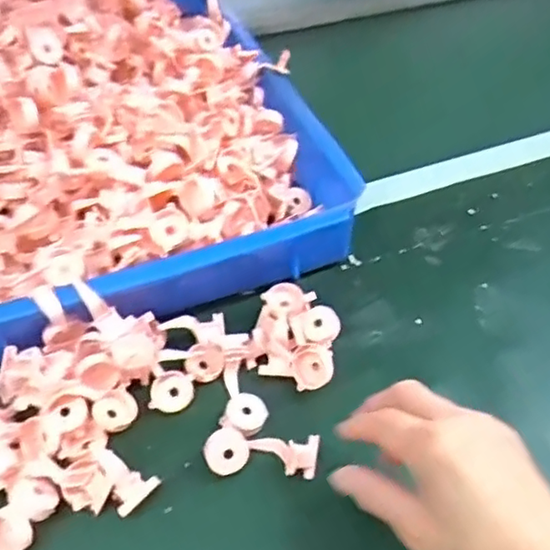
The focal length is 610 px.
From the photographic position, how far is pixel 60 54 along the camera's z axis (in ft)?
1.878

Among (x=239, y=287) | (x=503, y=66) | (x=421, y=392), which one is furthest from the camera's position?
(x=503, y=66)

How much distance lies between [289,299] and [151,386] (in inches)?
4.88

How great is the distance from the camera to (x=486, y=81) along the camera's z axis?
67.43 inches

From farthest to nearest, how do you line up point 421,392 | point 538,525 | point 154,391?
point 154,391, point 421,392, point 538,525

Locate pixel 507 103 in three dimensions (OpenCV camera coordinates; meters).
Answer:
(0.662, -0.488, 1.712)

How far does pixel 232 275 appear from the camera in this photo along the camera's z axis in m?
0.496

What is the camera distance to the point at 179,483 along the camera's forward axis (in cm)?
41.6

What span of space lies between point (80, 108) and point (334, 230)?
0.228 meters

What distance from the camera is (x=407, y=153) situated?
1918mm

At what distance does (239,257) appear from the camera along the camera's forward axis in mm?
491

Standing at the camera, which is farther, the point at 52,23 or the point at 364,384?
the point at 52,23

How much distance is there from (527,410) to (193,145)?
337 millimetres

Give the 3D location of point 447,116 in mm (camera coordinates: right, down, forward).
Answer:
(520, -477, 1811)

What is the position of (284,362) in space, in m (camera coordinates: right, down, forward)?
(0.007, 0.065, 0.456)

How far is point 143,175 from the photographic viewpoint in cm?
47.1

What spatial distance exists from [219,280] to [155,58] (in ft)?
0.874

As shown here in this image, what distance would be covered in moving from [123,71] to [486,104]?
1.405 meters

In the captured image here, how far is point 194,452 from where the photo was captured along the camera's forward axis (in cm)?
42.8

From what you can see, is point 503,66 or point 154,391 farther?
point 503,66

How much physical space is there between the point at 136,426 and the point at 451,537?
23.0 cm

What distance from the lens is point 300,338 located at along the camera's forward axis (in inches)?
18.21

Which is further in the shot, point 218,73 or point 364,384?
point 218,73
